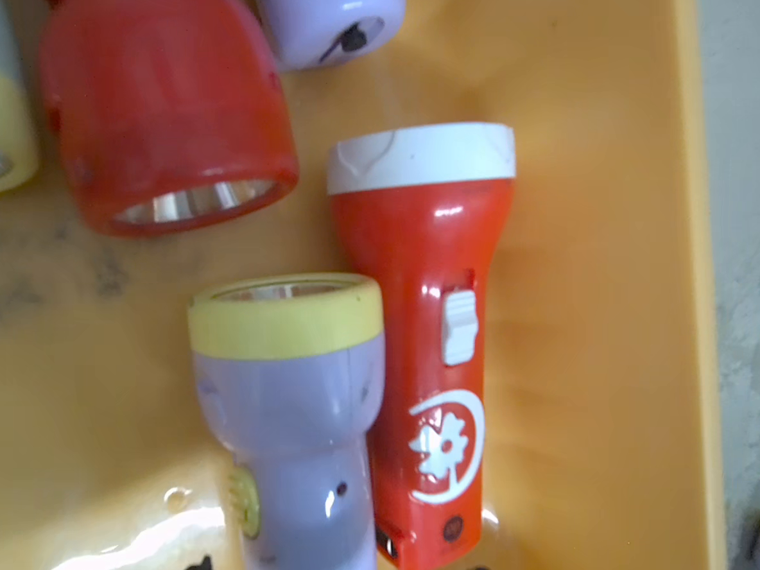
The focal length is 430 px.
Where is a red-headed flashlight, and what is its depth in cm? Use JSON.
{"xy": [159, 107], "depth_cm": 7.3}
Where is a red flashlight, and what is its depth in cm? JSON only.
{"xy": [432, 388], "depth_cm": 11.4}
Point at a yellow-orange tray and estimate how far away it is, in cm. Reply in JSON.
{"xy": [613, 308], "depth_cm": 10.8}
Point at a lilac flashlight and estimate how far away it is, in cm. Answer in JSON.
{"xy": [298, 481], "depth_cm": 9.7}
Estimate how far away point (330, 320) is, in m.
0.088
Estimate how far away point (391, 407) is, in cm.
11.6
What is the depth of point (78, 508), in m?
0.111
